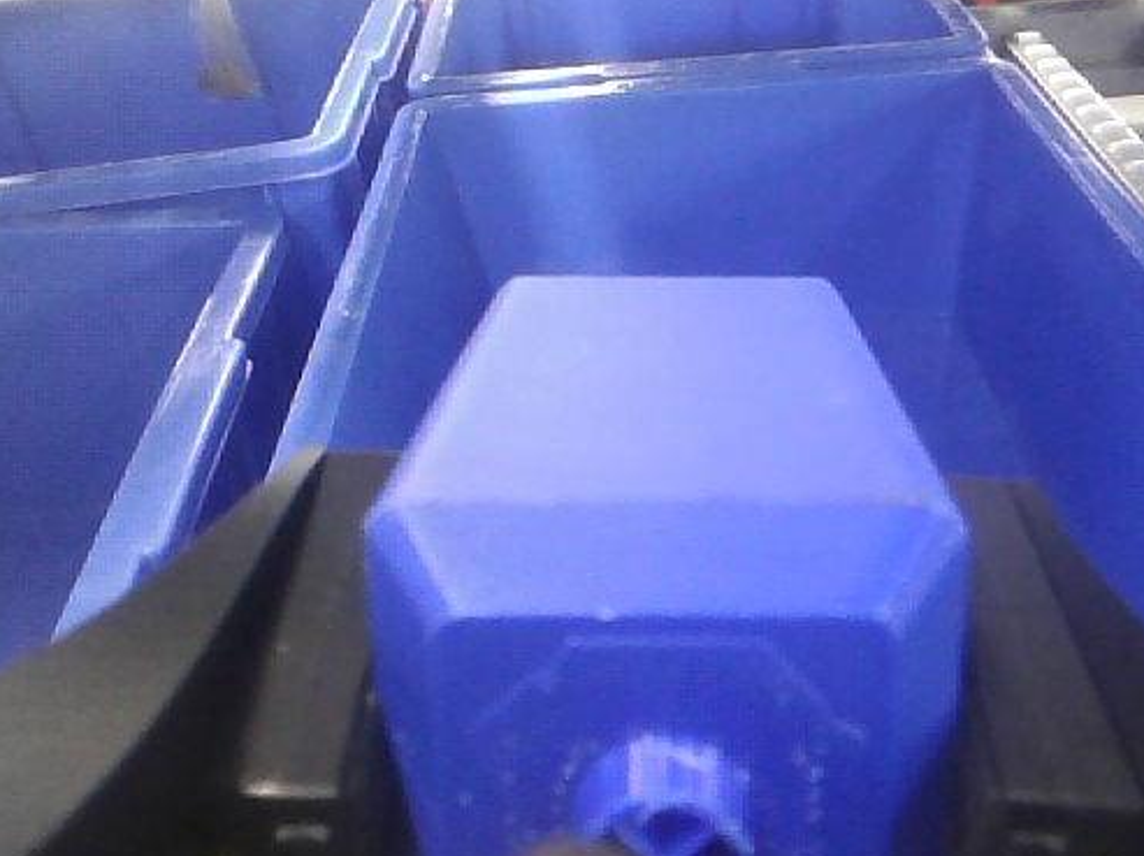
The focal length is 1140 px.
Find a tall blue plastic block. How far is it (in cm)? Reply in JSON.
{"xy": [669, 537], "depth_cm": 7.6}
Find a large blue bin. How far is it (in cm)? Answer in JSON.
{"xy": [100, 356], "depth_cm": 57.3}
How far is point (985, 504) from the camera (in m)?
0.102
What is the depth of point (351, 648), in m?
0.087
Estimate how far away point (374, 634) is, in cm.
8.1
